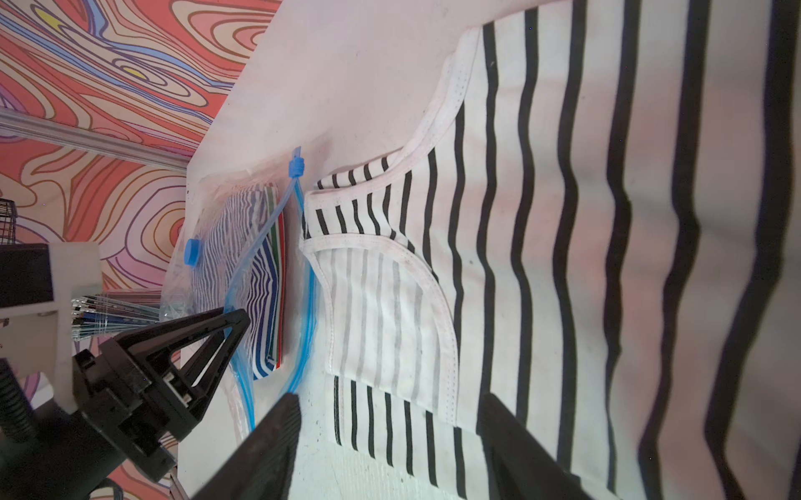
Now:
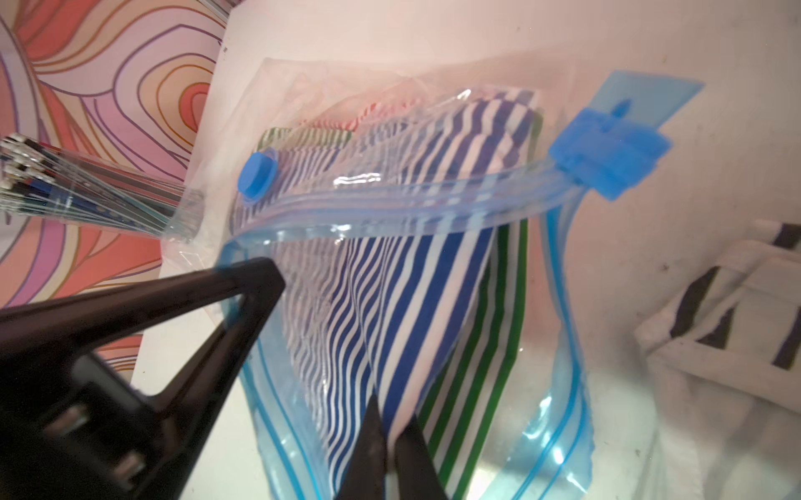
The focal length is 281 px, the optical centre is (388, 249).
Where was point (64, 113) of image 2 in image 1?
[101, 273]
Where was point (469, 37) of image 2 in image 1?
[268, 140]
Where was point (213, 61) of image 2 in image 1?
[183, 201]
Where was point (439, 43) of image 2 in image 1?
[260, 147]
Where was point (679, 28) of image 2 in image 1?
[314, 110]
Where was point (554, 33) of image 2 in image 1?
[288, 126]
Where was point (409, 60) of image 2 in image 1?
[253, 160]
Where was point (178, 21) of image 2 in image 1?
[157, 187]
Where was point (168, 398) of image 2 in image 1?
moved
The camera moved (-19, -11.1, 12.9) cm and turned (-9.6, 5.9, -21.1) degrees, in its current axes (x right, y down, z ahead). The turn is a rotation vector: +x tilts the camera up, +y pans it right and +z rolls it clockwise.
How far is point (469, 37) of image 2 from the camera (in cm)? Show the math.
Match in image 1: (268, 140)
Lens distortion: small, but non-square pixels can throw off triangulation
Estimated depth ~ 20.8 cm
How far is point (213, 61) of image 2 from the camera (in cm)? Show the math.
Match in image 1: (183, 201)
Lens distortion: small, but non-square pixels can throw off triangulation
Estimated depth ~ 54.4 cm
